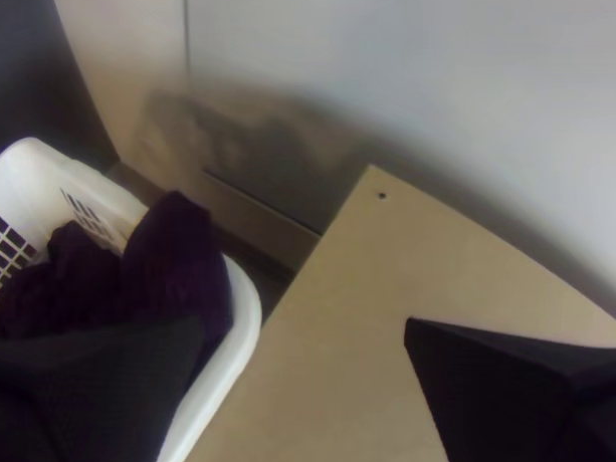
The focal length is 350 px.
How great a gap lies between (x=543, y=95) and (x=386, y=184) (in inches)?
7.50

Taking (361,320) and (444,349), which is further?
(361,320)

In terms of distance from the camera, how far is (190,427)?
0.598ft

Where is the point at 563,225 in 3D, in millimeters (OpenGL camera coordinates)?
(326, 9, -355)

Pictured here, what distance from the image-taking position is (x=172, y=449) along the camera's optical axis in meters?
0.172

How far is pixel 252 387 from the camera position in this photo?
0.217 meters

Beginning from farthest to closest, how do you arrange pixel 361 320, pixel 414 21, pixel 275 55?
1. pixel 275 55
2. pixel 414 21
3. pixel 361 320

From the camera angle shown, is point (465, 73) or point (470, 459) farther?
point (465, 73)

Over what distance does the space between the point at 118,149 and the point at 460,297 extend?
1.252m

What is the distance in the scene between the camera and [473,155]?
373 mm

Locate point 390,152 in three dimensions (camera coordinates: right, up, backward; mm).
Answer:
(109, 105, -443)

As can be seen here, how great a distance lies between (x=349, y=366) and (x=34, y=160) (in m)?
0.412

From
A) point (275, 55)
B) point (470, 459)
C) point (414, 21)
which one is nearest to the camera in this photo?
point (470, 459)

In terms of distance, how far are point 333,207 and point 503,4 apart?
444 millimetres

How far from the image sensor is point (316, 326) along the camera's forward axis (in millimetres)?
242

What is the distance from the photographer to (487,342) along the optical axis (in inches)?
2.66

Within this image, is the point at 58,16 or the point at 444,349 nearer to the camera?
the point at 444,349

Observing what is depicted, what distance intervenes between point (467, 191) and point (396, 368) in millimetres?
280

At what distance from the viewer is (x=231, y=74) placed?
496 mm

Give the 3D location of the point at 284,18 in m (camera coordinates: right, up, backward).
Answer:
(-0.027, 0.260, -0.366)

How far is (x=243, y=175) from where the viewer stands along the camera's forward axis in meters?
0.720

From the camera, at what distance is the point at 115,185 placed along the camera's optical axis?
273mm

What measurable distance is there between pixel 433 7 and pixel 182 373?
34.8 centimetres
